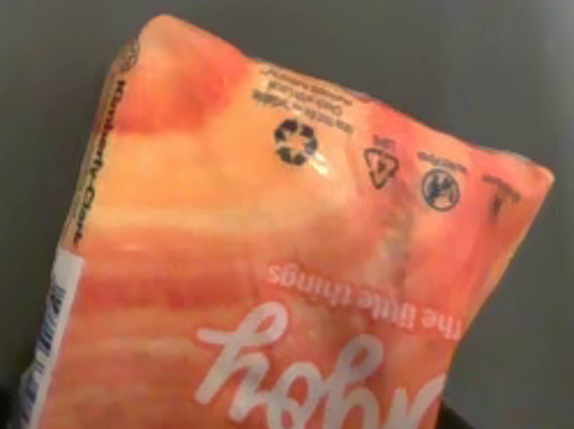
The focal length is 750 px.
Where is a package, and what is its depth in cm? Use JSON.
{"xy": [293, 231], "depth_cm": 7.9}
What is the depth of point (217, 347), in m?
0.08
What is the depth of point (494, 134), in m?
0.11
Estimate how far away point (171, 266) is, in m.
0.08
